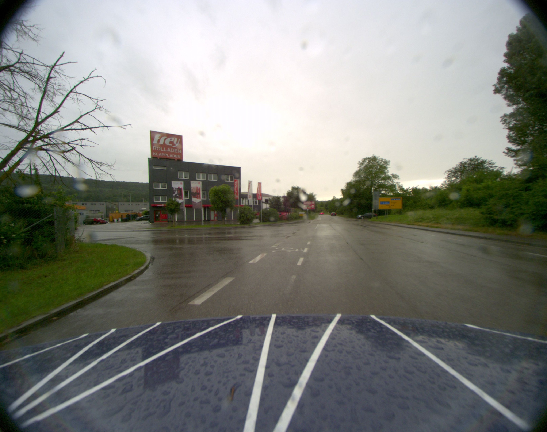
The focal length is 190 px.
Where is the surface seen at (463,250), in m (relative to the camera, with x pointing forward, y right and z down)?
(7.63, 7.49, 1.28)

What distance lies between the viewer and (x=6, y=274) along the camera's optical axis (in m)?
5.72

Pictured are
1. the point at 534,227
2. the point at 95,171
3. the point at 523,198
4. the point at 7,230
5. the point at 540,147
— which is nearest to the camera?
the point at 7,230

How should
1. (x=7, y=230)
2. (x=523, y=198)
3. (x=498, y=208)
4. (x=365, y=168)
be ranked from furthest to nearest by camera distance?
(x=365, y=168)
(x=498, y=208)
(x=523, y=198)
(x=7, y=230)

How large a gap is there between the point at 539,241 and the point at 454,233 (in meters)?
4.14

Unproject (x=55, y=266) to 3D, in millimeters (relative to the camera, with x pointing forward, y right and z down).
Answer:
(6765, -7730, 1691)

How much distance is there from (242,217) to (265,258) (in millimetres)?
22645

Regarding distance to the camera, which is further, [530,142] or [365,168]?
[365,168]

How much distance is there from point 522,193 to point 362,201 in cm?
3783

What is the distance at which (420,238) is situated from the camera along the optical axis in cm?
1111

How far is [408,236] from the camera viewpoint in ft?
40.9

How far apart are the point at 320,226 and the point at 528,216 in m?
15.7

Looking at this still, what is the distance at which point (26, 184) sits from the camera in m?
7.75

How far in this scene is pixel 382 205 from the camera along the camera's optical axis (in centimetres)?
3258

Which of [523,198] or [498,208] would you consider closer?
[523,198]

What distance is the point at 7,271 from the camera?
587 centimetres

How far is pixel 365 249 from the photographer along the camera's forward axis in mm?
8324

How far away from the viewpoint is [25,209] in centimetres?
728

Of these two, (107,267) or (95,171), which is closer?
(107,267)

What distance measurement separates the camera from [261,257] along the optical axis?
7662 mm

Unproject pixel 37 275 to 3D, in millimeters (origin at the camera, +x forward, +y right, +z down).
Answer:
(5937, -7339, 1769)

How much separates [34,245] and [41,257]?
479 millimetres

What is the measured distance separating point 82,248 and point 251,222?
20082 millimetres
